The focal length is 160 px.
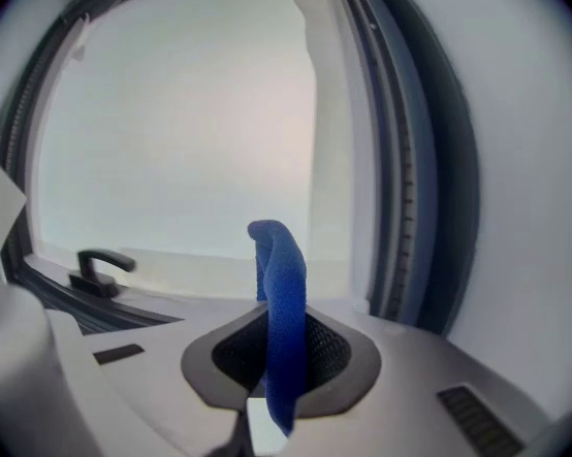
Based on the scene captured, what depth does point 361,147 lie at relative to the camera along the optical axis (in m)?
0.142

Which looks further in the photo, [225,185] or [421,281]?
[225,185]

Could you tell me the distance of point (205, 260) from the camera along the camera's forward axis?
0.553ft

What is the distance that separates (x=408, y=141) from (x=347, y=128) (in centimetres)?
6.8

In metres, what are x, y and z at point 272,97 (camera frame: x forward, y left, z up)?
(0.145, 0.016, 0.149)

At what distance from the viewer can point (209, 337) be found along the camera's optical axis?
57mm

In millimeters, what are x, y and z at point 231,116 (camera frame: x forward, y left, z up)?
(145, 60, 125)

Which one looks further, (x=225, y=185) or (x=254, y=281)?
(x=254, y=281)

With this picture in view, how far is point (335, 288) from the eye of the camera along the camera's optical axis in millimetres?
189

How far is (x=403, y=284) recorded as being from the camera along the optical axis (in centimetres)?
11.1

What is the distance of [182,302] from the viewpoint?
0.531 ft

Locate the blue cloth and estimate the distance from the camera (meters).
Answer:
(283, 289), 0.084 meters

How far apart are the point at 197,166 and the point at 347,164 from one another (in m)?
0.164

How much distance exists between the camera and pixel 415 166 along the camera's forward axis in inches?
3.72

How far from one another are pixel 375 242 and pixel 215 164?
0.608 feet

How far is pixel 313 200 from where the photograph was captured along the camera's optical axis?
168mm

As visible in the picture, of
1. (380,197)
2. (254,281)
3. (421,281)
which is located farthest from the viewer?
(254,281)

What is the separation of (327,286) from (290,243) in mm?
123
